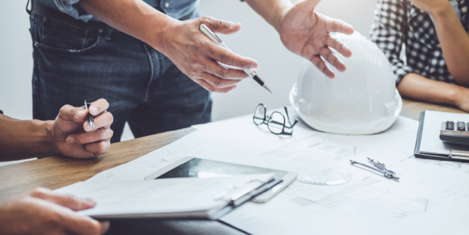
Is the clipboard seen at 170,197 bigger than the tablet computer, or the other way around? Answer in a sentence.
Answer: Judging true size, the larger of the clipboard seen at 170,197 and the tablet computer is the clipboard.
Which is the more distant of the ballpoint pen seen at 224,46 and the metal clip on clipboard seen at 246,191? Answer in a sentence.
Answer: From the camera's viewpoint, the farther of the ballpoint pen seen at 224,46 and the metal clip on clipboard seen at 246,191 is the ballpoint pen.
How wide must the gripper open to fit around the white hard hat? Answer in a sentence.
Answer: In reality, the white hard hat is 212mm wide.
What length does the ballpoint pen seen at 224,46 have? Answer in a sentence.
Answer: The span of the ballpoint pen seen at 224,46 along its longest direction is 155mm.
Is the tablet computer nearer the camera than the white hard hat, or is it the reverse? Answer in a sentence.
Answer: Of the white hard hat and the tablet computer, the one nearer the lens is the tablet computer.
